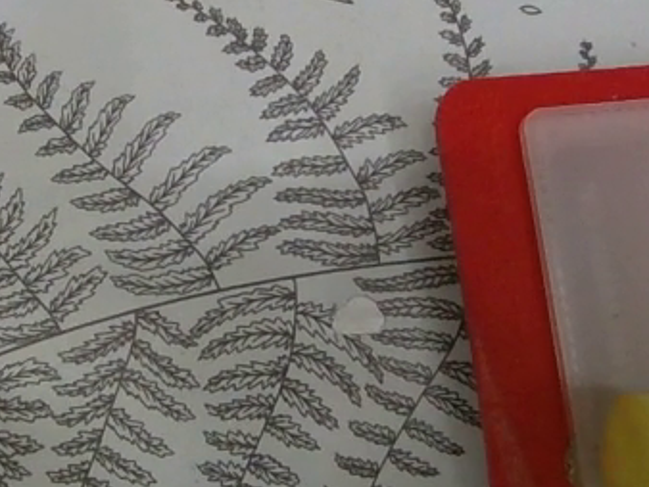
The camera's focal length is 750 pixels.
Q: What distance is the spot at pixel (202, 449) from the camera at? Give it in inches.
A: The spot at pixel (202, 449) is at a depth of 4.4 in.
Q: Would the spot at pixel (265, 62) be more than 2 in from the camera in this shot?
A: Yes
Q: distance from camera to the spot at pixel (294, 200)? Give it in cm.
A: Looking through the camera, the spot at pixel (294, 200) is about 11.7 cm away.
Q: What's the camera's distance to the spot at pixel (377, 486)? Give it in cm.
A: The spot at pixel (377, 486) is at a depth of 11.3 cm.
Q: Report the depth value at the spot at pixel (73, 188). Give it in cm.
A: Measured from the camera, the spot at pixel (73, 188) is 11.4 cm away.
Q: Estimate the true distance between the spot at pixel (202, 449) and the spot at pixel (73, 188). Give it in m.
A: Straight-line distance, the spot at pixel (202, 449) to the spot at pixel (73, 188): 0.044 m.
